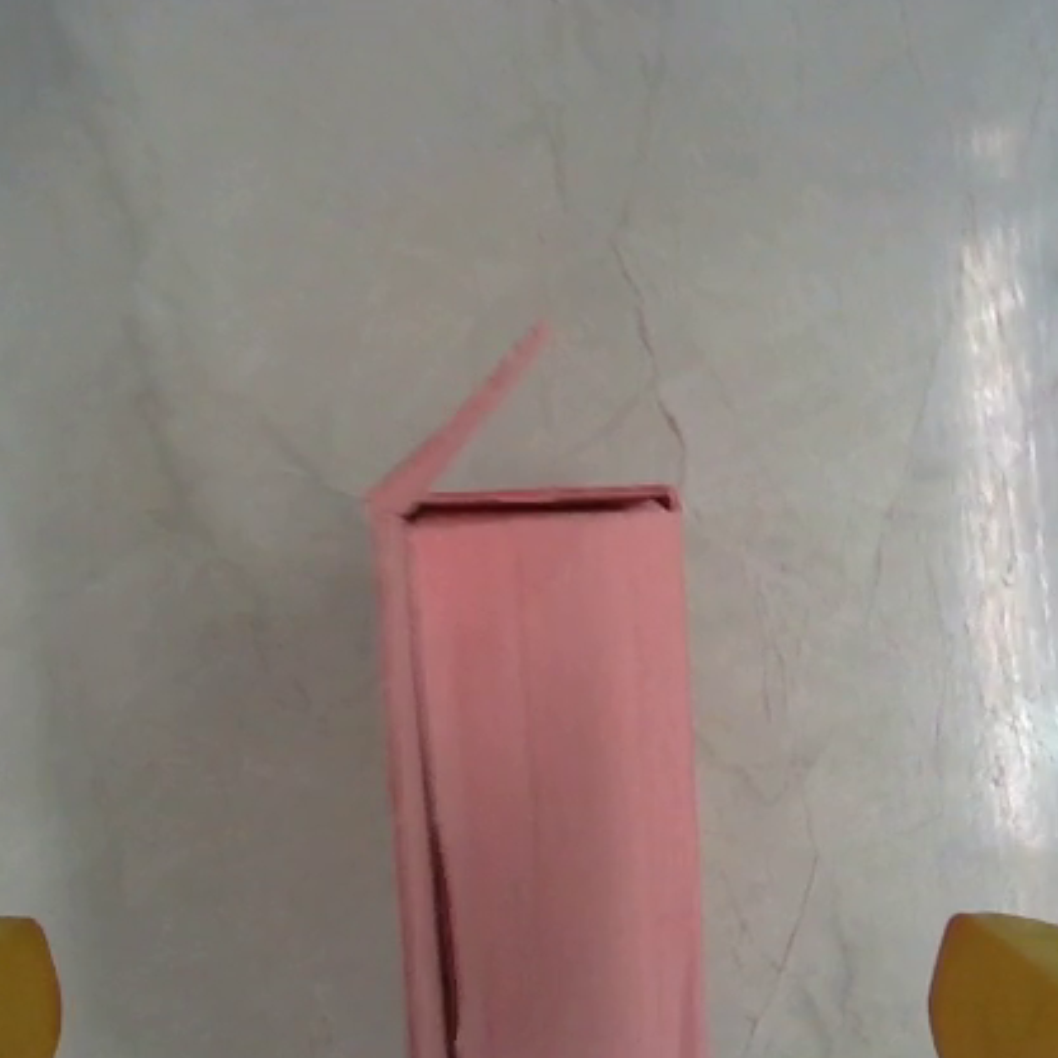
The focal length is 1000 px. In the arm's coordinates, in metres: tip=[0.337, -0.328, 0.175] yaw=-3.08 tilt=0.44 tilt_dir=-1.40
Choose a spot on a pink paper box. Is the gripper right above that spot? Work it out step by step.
Pink paper box: at (549, 823)
Spot straight below the gripper: (506, 843)
Gap right in the picture: about 0.006 m
Gap up in the picture: about 0.003 m
Picture right, in the arm's axes = (cos(yaw), sin(yaw)) = (cos(-3.08), sin(-3.08)) = (-0.998, -0.062)
Picture up, in the arm's axes = (-sin(yaw), cos(yaw)) = (0.062, -0.998)
Move = gap right * picture right + gap up * picture up = 0.006 * (-0.998, -0.062) + 0.003 * (0.062, -0.998) = (-0.006, -0.003) m
Target = tip + move = (0.337, -0.328) + (-0.006, -0.003) = (0.331, -0.331) m
Length of the move = sqrt((-0.006)^2 + (-0.003)^2) = 0.007 m
Lined up (within 0.02 m)? 0.007 < 0.02, so yes
